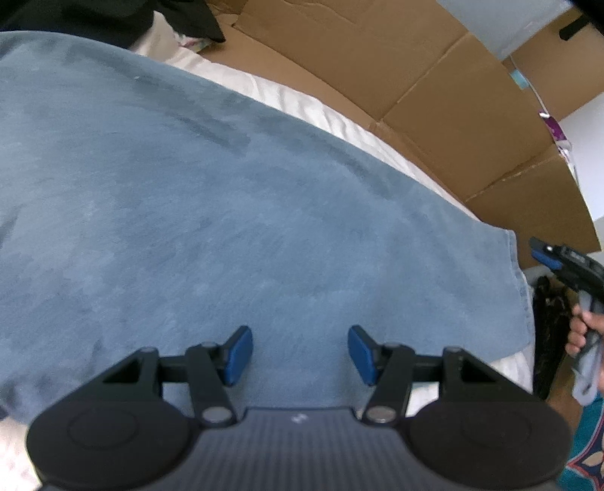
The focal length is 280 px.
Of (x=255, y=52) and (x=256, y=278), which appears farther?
(x=255, y=52)

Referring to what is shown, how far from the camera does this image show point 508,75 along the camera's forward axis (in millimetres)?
236

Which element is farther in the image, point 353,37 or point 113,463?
point 353,37

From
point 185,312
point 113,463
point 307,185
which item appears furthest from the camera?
point 307,185

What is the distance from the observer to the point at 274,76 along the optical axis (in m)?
0.330

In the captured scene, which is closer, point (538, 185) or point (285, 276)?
point (285, 276)

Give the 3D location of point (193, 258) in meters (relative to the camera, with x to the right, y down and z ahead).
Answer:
(-0.063, 0.000, 0.154)

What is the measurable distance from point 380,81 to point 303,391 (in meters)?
0.411

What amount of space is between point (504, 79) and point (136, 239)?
0.447 metres

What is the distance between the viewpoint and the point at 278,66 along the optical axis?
347 millimetres

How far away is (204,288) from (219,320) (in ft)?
0.065

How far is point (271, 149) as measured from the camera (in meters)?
0.216

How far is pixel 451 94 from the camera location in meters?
0.306

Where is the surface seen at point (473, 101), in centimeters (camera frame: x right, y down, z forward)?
(24.2, -22.1, 29.4)

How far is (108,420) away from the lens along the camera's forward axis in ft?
0.151

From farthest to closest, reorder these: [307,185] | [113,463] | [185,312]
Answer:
[307,185]
[185,312]
[113,463]

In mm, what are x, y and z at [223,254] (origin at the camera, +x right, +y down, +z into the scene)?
(-47, -2, 164)

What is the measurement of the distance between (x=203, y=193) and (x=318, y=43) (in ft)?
1.126

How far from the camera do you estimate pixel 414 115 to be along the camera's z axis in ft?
1.179

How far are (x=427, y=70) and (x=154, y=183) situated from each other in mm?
374

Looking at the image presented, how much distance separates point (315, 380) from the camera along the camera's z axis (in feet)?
0.485

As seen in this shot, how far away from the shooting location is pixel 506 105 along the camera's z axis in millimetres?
268

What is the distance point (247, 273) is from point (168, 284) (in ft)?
0.156
